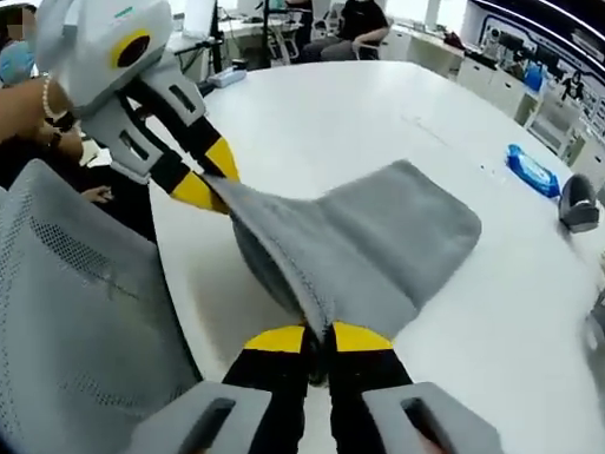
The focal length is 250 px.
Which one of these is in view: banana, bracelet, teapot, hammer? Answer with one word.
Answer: Bracelet
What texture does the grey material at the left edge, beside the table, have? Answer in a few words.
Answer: A mesh with small holes
Please tell me the depth of the towel at (375, 239) as seen from the camera. In centimeters, please. No need to be exact. Answer in a sentence.
Answer: The depth at the towel at (375, 239) is 28 centimetres.
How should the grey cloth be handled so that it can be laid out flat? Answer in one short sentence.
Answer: Hold it by two corners, gently pull it taut, and lower it onto the table.
Which is nearest the camera out of point (199, 17) and the table at (322, 116)? Answer in a sentence.
Answer: Between point (199, 17) and the table at (322, 116), the lens is nearest to the table at (322, 116).
